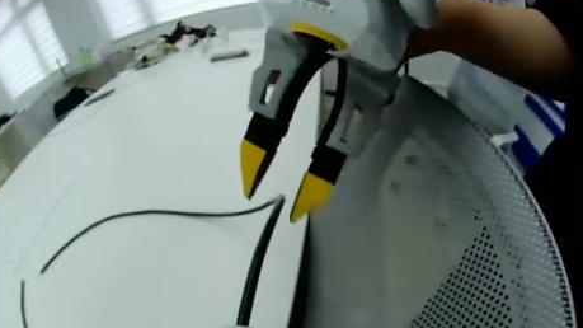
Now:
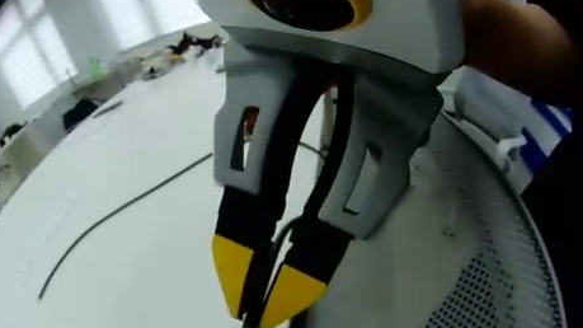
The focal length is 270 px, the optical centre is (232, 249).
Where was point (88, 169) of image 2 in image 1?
[80, 158]
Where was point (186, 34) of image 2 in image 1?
[179, 24]
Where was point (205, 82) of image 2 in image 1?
[199, 70]
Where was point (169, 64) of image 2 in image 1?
[162, 52]
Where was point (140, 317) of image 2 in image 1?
[138, 309]
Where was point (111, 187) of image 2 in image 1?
[104, 176]
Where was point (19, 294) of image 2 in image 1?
[11, 287]
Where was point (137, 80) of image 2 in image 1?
[129, 69]
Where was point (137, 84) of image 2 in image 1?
[129, 73]
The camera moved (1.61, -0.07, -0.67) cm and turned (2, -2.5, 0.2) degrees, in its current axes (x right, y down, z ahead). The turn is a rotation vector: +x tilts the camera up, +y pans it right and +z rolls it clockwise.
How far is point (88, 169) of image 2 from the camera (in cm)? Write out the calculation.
In image 1: (80, 158)
Lens distortion: too large to triangulate
Depth ≈ 70.3 cm
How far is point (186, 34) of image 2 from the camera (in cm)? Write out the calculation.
In image 1: (179, 24)
Lens distortion: too large to triangulate
Depth ≈ 133.9 cm
